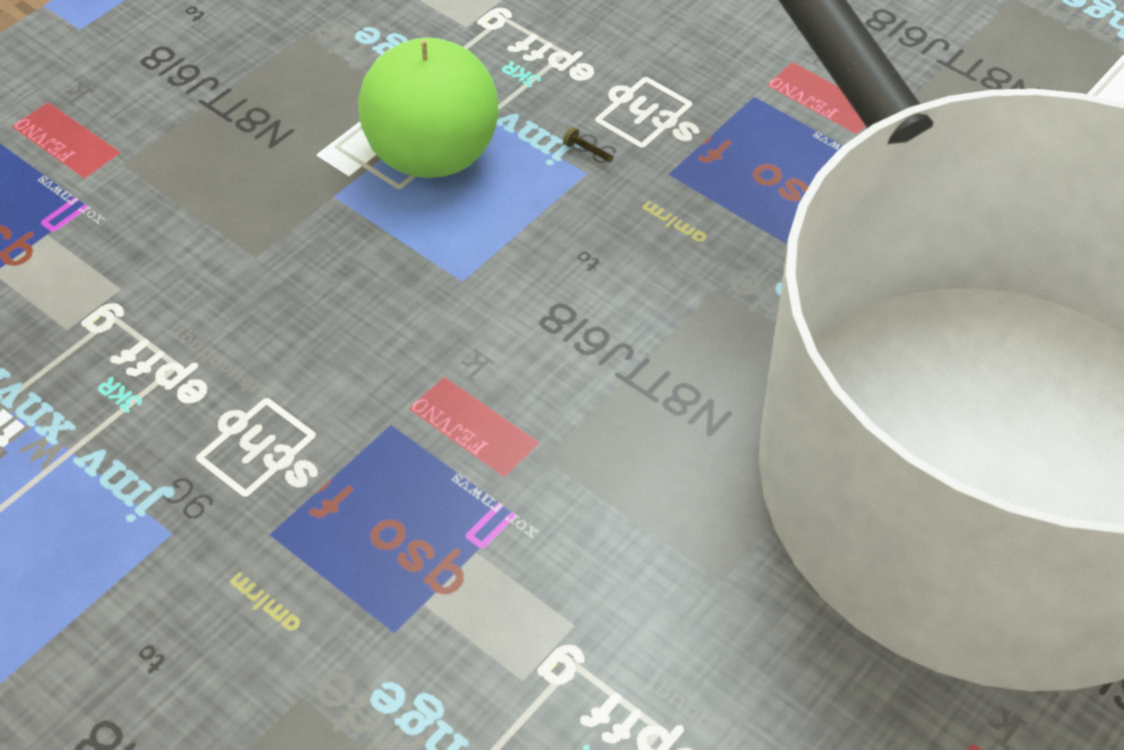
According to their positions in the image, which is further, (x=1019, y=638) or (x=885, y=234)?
(x=885, y=234)

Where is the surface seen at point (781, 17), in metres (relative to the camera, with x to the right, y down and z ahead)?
(0.112, -0.182, 0.819)

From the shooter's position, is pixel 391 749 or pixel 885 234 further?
pixel 885 234

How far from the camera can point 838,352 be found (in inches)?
26.88

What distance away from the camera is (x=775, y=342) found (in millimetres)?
596

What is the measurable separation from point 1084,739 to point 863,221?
214 mm

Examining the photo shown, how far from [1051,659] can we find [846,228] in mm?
183

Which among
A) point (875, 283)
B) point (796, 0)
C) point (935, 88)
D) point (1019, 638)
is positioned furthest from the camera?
point (935, 88)

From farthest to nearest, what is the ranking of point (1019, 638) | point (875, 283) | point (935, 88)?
point (935, 88), point (875, 283), point (1019, 638)

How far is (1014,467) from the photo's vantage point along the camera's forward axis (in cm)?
64.8

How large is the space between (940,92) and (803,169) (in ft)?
0.293

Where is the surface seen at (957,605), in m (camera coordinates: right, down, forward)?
(0.137, 0.080, 0.557)

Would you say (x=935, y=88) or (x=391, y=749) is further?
(x=935, y=88)

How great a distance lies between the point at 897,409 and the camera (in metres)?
0.665

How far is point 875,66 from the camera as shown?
62.2 centimetres

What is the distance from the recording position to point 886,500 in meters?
0.539

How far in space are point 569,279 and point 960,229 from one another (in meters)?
0.168

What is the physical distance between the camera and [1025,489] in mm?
642

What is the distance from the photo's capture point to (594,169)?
0.752 metres

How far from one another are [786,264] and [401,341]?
0.191 meters

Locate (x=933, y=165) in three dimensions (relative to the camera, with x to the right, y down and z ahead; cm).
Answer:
(14.8, -8.3, 64.1)

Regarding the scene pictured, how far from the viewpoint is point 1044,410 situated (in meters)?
0.666

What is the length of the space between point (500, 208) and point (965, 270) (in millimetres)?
208
